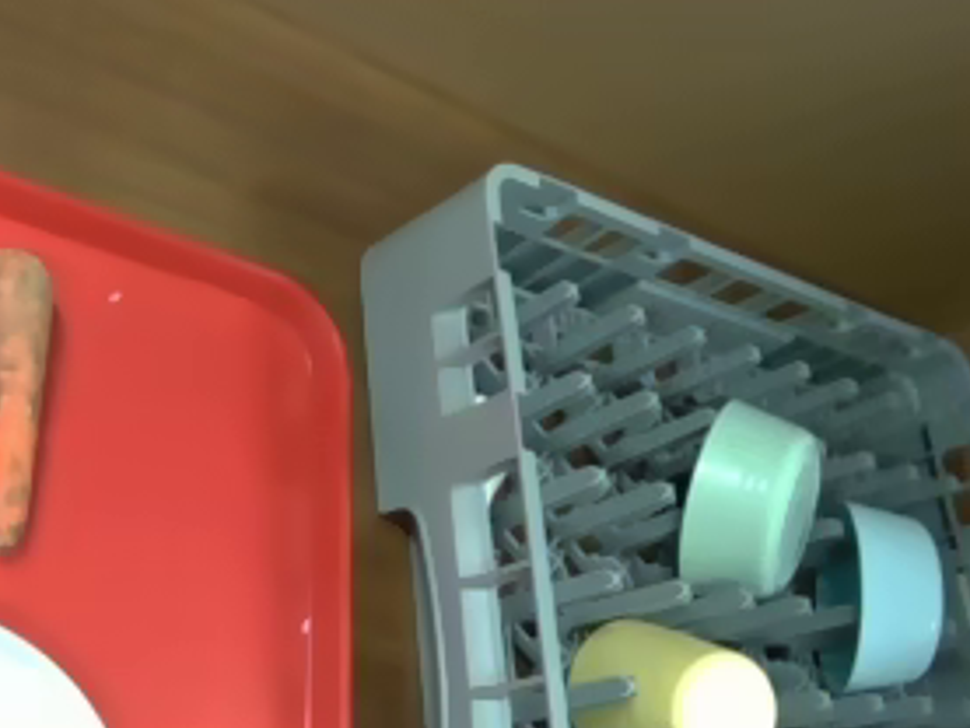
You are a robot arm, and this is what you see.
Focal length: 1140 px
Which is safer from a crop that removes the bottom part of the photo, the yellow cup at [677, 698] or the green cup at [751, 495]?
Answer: The green cup
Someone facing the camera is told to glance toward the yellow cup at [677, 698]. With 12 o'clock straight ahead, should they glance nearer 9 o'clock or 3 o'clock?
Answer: 9 o'clock
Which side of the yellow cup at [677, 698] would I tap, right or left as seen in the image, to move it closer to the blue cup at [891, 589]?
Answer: Left
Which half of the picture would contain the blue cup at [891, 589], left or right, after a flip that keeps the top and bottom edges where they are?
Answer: Left
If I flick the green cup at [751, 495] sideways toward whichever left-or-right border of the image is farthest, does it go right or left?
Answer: Left
